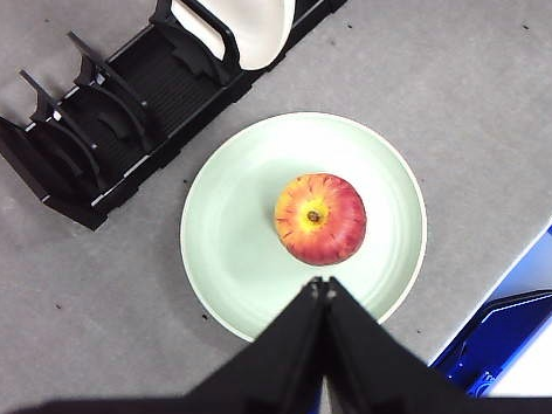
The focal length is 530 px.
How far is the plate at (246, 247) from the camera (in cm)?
43.3
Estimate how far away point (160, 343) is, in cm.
43.4
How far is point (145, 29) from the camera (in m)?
0.510
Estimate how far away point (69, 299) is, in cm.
45.0
